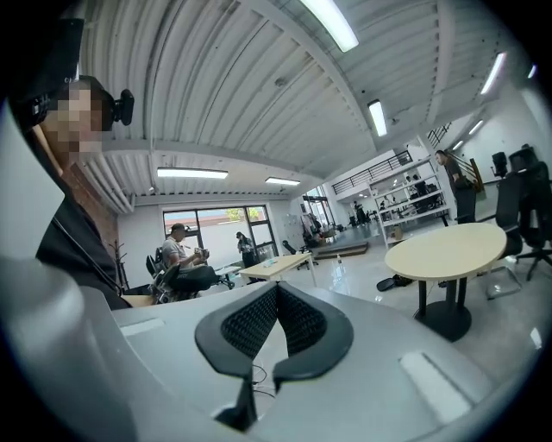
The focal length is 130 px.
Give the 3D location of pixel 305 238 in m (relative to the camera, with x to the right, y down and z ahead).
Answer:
(1.142, 0.819, 5.257)

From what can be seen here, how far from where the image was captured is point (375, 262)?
2.301 meters

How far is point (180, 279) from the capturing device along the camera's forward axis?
0.250 metres

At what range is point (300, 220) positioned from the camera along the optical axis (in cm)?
517.9

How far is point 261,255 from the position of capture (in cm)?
439.2

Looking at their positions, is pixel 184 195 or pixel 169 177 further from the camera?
pixel 184 195

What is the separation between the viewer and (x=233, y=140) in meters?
1.818

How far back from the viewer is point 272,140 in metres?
2.081

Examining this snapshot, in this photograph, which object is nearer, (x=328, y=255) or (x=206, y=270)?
(x=206, y=270)

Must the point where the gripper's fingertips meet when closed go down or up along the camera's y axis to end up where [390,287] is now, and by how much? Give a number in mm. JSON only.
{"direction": "down", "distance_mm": 892}

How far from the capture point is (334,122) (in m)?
1.889

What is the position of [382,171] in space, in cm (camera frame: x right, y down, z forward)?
(656.9, -299.2, 661.2)

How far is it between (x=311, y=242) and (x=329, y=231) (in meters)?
1.024

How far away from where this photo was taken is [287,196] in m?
5.387

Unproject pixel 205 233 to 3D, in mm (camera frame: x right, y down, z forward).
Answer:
(-2040, 413, 3372)

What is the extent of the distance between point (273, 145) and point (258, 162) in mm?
441

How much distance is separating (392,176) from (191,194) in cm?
533.2

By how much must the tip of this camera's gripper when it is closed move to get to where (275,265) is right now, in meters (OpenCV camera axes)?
(-0.032, 0.659, 1.810)

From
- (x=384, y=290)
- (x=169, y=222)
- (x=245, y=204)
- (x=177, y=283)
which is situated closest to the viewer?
(x=177, y=283)

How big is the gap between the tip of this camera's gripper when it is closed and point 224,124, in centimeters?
204.6

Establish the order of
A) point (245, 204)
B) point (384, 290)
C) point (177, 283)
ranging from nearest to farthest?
point (177, 283) < point (384, 290) < point (245, 204)

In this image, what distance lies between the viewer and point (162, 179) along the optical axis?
2.030m

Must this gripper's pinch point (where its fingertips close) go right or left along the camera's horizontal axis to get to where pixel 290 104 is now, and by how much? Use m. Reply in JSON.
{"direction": "right", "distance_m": 0.170}

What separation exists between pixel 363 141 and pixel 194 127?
3.553m

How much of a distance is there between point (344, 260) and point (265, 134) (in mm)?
3483

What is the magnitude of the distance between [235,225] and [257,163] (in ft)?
7.620
